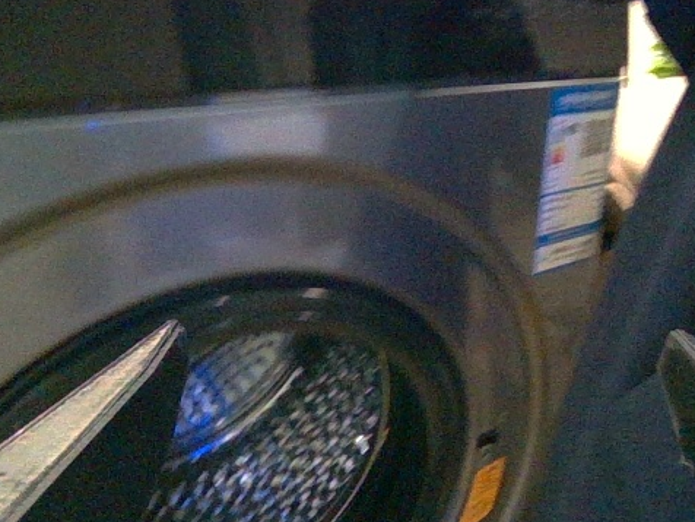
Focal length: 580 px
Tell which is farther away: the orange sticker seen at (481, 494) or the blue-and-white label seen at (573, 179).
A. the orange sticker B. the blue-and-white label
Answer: A
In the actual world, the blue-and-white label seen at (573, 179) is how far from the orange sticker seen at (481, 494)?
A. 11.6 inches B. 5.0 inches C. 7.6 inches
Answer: A
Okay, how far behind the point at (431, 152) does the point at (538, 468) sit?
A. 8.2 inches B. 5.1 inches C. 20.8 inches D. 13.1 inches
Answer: A
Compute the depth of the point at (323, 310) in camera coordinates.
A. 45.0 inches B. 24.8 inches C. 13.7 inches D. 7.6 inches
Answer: C
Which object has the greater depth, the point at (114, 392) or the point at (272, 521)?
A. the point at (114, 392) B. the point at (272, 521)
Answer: B
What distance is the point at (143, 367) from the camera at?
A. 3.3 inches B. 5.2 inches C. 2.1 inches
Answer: A
